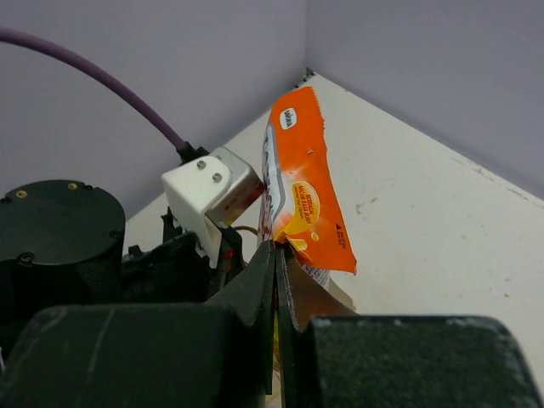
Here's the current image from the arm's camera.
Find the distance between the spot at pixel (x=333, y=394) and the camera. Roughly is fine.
3 cm
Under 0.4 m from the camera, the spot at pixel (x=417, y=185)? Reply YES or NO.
NO
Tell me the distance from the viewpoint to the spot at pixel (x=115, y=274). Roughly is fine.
17 cm
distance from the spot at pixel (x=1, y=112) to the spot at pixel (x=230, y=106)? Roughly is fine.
40 cm
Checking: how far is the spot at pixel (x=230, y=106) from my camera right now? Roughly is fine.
71 cm
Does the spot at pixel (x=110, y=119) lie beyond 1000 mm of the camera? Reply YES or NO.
NO
